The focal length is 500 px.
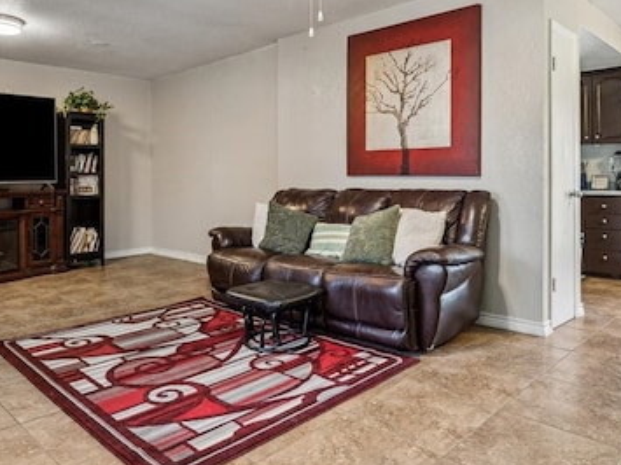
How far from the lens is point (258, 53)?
5536 mm

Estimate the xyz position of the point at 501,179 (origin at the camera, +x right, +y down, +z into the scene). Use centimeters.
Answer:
(137, -39, 357)

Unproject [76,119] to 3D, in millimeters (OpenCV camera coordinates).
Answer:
(-2839, -1380, 5957)

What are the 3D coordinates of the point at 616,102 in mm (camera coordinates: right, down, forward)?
(3232, -1390, 5219)

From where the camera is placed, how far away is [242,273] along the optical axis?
384 centimetres

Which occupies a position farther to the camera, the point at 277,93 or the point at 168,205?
the point at 168,205

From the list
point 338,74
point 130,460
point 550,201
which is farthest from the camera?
point 338,74

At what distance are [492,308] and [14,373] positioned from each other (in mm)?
3077

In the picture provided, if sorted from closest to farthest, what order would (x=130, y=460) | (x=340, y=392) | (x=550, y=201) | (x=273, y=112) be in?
(x=130, y=460) → (x=340, y=392) → (x=550, y=201) → (x=273, y=112)

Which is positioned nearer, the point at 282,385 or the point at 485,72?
the point at 282,385

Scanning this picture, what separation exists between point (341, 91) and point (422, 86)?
2.74 ft

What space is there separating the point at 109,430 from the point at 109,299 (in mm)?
2499

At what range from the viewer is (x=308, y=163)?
4.87 meters

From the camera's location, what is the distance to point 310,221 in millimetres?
4103

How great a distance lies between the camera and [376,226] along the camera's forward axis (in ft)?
11.7

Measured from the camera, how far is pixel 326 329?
3.43 meters

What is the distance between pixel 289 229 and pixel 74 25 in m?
2.78

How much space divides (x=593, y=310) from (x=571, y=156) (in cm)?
127

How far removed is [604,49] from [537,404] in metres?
3.70

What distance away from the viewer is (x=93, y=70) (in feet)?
21.0

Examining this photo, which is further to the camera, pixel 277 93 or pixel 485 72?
pixel 277 93

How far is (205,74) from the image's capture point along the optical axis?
6238 millimetres

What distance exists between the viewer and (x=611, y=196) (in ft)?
17.2
